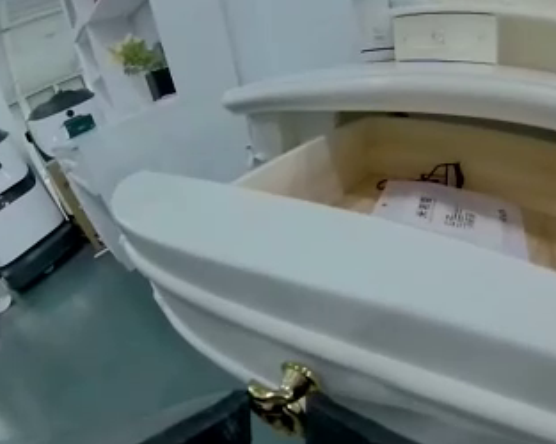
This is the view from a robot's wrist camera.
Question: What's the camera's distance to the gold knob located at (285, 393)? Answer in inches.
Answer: 3.7 inches

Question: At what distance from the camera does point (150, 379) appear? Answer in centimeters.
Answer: 80.3 centimeters

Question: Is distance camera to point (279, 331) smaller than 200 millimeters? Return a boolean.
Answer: true

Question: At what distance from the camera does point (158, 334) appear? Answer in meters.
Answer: 0.975 meters

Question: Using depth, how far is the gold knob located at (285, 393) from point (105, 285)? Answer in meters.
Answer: 1.596 meters

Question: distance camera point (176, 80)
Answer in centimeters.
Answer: 77.7 centimeters

